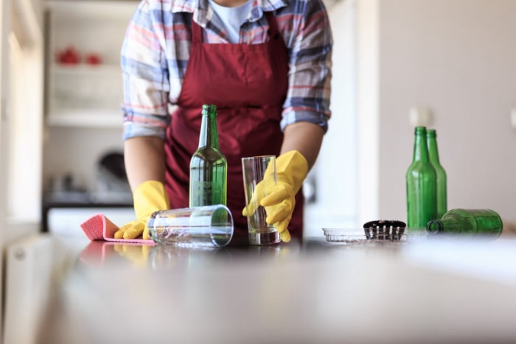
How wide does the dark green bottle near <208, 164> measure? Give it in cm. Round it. ~7 cm.
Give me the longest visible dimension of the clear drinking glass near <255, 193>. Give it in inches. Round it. ~6 in.
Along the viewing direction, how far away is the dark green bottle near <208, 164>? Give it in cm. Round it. ~166 cm.
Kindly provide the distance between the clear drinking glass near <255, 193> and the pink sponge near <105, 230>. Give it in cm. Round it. ~27 cm.
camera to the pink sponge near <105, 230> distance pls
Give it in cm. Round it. ~165 cm.
